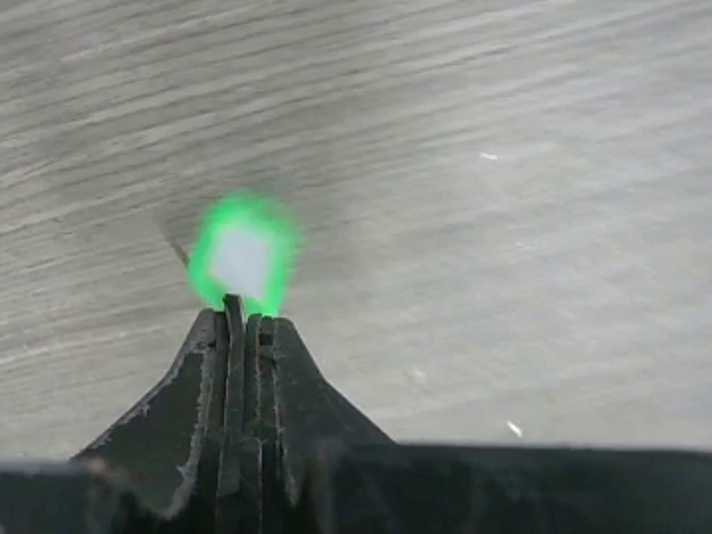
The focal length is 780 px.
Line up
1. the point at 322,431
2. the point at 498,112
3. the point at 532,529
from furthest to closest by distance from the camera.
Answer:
the point at 498,112
the point at 322,431
the point at 532,529

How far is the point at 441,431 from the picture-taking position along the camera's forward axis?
226mm

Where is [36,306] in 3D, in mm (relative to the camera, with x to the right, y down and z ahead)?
(-87, 11, 205)

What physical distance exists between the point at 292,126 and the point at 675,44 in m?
0.097

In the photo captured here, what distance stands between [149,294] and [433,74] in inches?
3.70

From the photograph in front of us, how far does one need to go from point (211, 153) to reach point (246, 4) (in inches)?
1.50

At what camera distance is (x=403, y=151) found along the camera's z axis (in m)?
0.202

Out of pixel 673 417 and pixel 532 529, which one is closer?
pixel 532 529

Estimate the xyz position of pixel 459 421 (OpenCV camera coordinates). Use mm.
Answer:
(28, 43, 225)

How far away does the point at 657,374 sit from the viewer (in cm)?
22.6

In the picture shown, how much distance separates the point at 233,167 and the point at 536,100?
3.10 inches

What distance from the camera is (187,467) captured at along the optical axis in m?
0.075

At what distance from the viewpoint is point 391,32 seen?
193 mm

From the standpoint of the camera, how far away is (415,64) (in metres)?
0.196

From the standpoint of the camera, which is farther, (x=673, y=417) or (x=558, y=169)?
(x=673, y=417)

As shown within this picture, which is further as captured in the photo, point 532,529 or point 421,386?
point 421,386

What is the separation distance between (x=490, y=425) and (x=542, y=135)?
0.268ft

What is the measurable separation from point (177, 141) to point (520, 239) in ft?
0.307

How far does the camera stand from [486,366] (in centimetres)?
22.1

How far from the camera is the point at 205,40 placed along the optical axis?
0.621 ft

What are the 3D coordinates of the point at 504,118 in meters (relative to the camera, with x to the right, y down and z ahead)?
(0.037, -0.038, 0.202)

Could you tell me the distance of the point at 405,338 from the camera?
217mm

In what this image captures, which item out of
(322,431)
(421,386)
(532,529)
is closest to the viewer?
(532,529)
